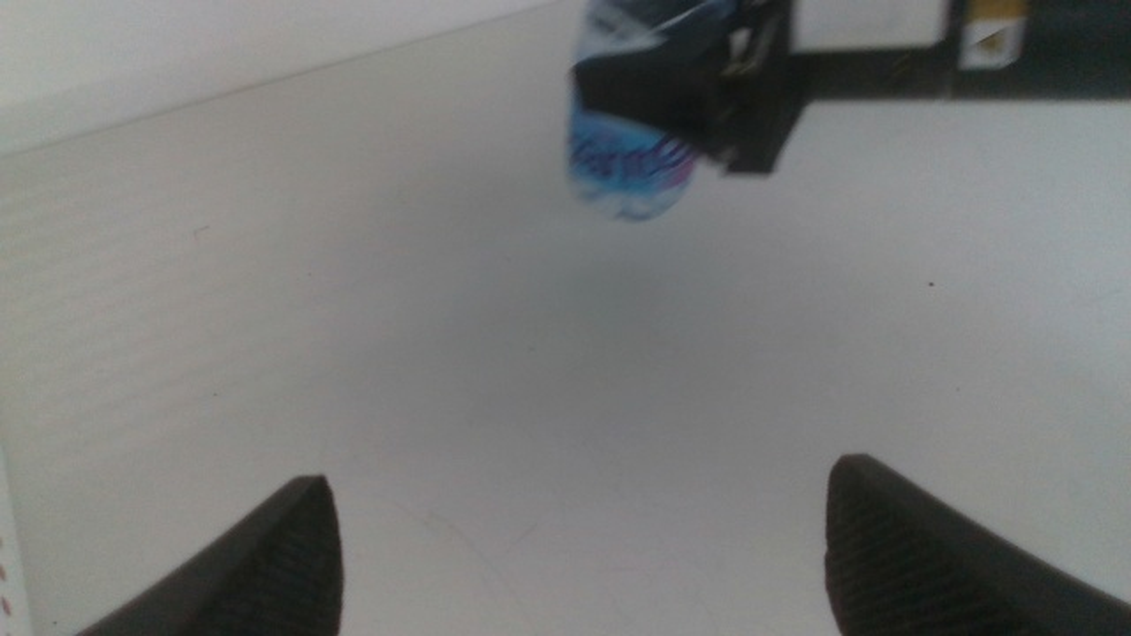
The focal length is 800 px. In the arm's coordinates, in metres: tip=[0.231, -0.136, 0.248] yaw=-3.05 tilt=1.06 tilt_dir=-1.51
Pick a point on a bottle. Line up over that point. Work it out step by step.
Bottle: at (617, 168)
Going straight down, the gripper lands: below the picture
Offset right in the picture ≈ 0.023 m
Offset up in the picture ≈ 0.212 m
Picture right, in the arm's axes = (cos(yaw), sin(yaw)) = (cos(-3.05), sin(-3.05)) = (-0.996, -0.091)
Picture up, in the arm's axes = (-sin(yaw), cos(yaw)) = (0.091, -0.996)
Move = offset right * picture right + offset up * picture up = 0.023 * (-0.996, -0.091) + 0.212 * (0.091, -0.996) = (-0.004, -0.213) m
Goal = tip + move = (0.231, -0.136) + (-0.004, -0.213) = (0.227, -0.349) m
Distance to move = sqrt((-0.004)^2 + (-0.213)^2) = 0.213 m
Already lined up (within 0.02 m)? 0.213 >= 0.02, so no
